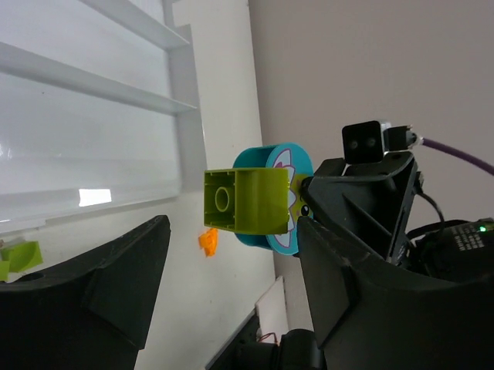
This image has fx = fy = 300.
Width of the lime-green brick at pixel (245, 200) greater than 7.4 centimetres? no
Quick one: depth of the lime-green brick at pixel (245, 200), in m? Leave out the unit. 0.146
